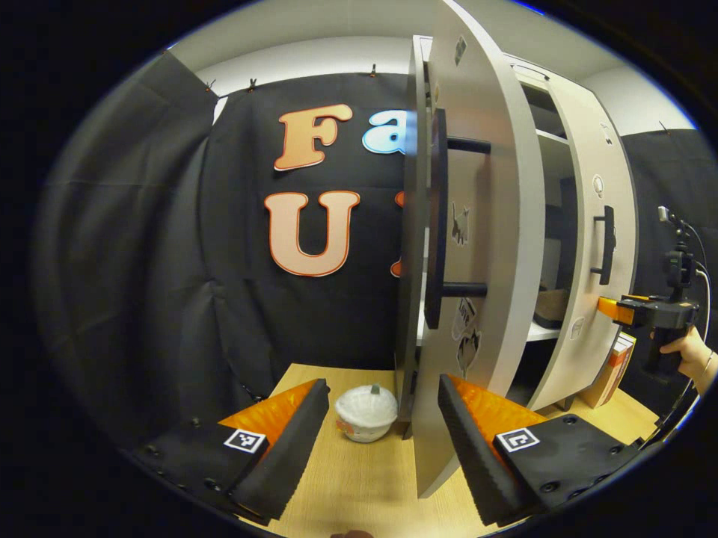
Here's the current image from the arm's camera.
Please tell me the depth of the white bowl @ 367,412 as seen from the camera. Report lengths in cm. 40.9
At what distance from the camera does the spot at pixel 301,143 appear, in cm? 76.4
depth of the spot at pixel 247,355
Report lengths in cm. 87.9
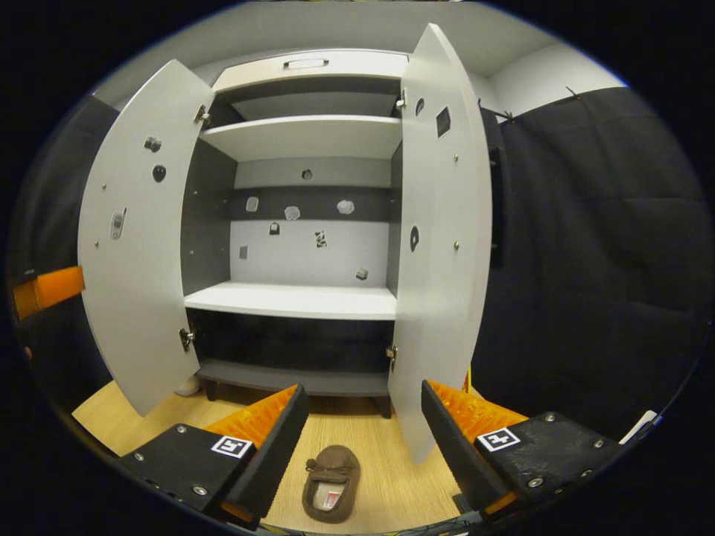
Please tell me the depth of the white shoe cabinet @ 297,298 as seen from the camera. Report lengths in cm. 57.5
At what distance from the camera does the spot at pixel 409,113 appear, in cm? 36.0
depth of the spot at pixel 279,388
Report lengths in cm. 45.0
